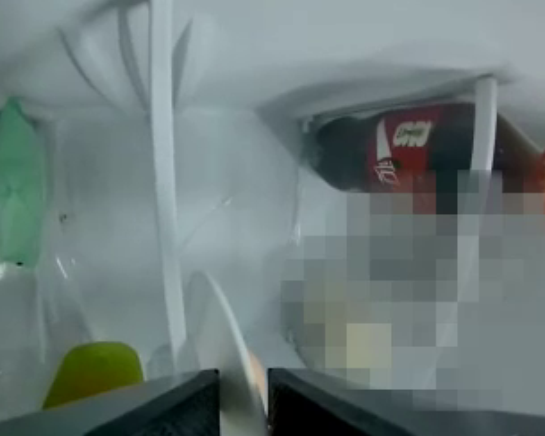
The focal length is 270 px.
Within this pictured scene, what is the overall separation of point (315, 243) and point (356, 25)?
1.190 feet

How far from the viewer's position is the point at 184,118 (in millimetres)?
331

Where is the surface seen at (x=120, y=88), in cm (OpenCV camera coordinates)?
(-12.6, -11.3, 19.6)

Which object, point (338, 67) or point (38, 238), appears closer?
point (338, 67)

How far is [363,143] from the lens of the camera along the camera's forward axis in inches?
11.05

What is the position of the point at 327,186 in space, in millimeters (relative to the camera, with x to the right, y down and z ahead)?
(90, -51, 434)

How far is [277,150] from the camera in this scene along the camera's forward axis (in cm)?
39.3

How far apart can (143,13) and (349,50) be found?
118 mm

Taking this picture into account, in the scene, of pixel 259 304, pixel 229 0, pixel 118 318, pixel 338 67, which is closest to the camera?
pixel 229 0

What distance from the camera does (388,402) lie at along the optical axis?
0.209ft

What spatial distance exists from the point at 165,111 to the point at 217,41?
0.09m

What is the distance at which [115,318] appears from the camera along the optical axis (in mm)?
345

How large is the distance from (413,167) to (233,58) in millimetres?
171

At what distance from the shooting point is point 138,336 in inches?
14.38

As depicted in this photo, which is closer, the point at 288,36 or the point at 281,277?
the point at 288,36

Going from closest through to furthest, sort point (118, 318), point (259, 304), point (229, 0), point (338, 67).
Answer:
point (229, 0), point (338, 67), point (118, 318), point (259, 304)

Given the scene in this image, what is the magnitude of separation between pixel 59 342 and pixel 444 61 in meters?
0.49

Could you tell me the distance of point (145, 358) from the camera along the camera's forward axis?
0.37m

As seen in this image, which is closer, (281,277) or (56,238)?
(56,238)

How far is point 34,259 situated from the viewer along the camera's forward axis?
218mm

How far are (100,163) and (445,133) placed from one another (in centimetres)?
37.2

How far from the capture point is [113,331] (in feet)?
1.13

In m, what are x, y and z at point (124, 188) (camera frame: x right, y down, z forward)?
(-0.194, -0.041, 0.322)
